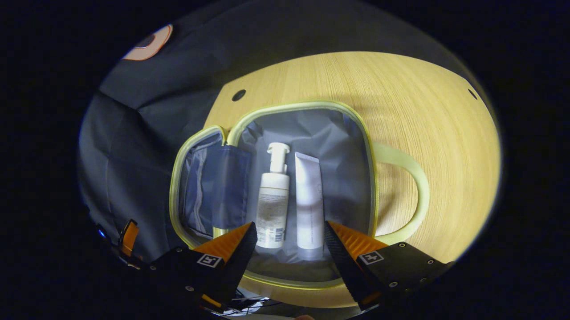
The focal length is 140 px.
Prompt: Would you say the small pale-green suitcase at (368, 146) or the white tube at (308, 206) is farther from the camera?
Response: The white tube

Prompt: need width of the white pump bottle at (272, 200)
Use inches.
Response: 1.8 in

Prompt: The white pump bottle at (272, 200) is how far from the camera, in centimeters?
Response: 19.8 cm

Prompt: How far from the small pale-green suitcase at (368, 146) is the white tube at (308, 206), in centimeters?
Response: 11.8 cm

